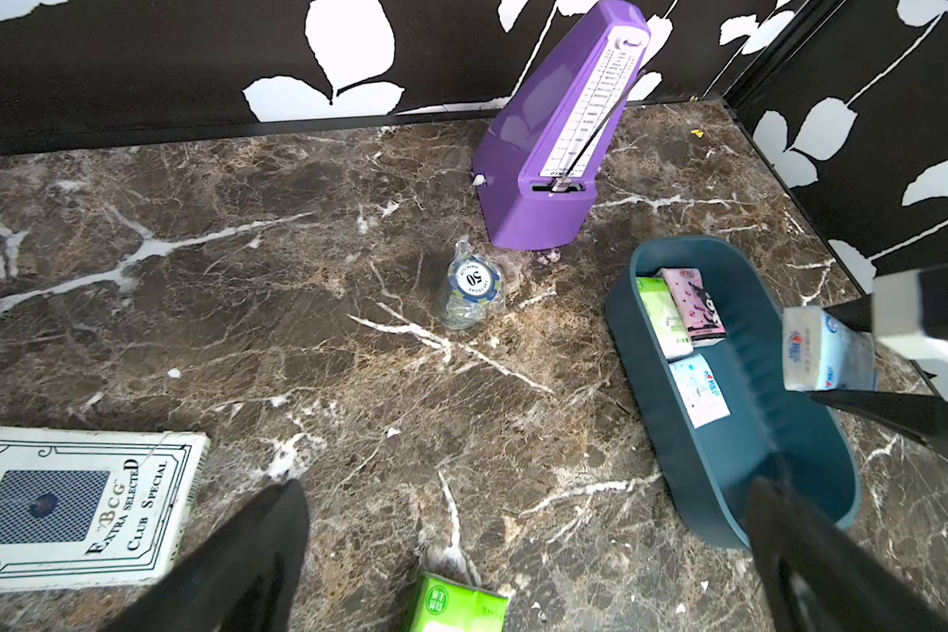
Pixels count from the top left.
The estimated width of the purple metronome is 4 inches.
From one end to the other, the purple metronome is roughly 8 inches.
The distance from the blue-white packet at (822, 349) to the green packet at (455, 619) is 11 inches.
In camera coordinates, the playing-card box has a depth of 8 inches.
The purple metronome is at a depth of 14 inches.
The blue-white packet at (822, 349) appears at a camera distance of 11 inches.
